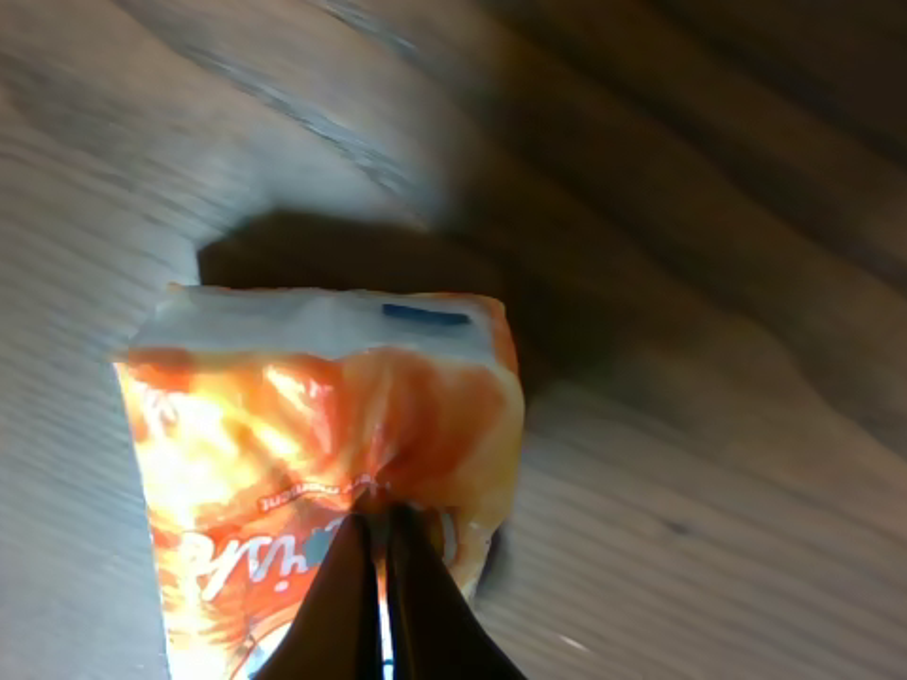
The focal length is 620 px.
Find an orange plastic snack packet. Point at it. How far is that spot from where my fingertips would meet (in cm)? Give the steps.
Where the fingertips would meet: at (363, 562), depth ≈ 9.5 cm
Orange plastic snack packet: at (314, 395), depth ≈ 8.2 cm
Ahead = object depth - fingertip depth = 8.2 - 9.5 = -1.3 cm
Right of the fingertips ≈ -0.6 cm
Down from the fingertips ≈ -2.7 cm
Straight-line distance = sqrt(ahead^2 + right^2 + down^2) = sqrt((-1.3)^2 + (-0.6)^2 + (-2.7)^2) = 3.1 cm
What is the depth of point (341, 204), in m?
0.087
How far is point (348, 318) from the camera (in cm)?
8.8
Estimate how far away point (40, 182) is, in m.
0.093
